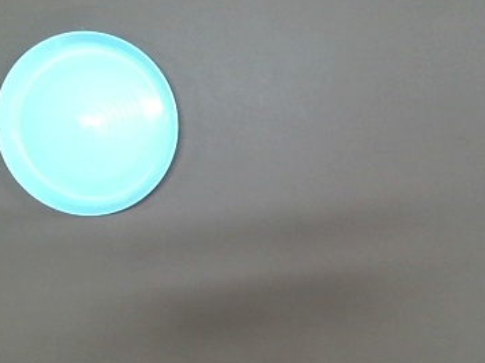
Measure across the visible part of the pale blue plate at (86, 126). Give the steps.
True size ≈ 18.6 cm
Opposite edges: (87, 32), (87, 214)
Size in pixels = 214 - 32 = 182 px
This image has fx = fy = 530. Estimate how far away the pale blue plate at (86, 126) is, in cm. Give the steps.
Depth = focal length · true size / size in pixels = 530 · 18.6 / 182 = 54.2 cm
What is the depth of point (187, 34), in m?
0.543
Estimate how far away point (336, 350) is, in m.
0.588
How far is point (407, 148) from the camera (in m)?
0.561
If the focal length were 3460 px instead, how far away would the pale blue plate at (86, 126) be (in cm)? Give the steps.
Depth = focal length · true size / size in pixels = 3460 · 18.6 / 182 = 353.6 cm
